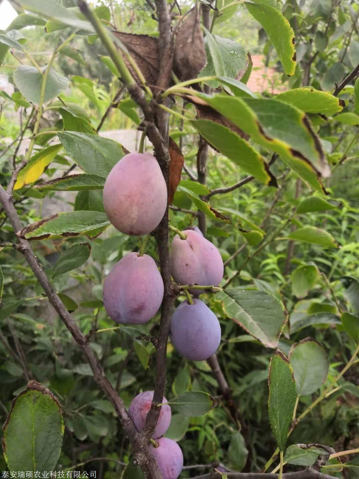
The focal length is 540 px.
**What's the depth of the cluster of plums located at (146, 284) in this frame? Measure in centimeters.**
40.6

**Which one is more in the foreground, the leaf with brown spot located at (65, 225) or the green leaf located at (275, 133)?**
green leaf

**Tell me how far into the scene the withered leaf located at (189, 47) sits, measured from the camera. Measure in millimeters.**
329

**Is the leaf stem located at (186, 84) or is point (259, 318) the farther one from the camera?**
point (259, 318)

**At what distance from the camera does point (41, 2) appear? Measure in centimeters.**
28.3

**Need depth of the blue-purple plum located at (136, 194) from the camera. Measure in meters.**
0.337

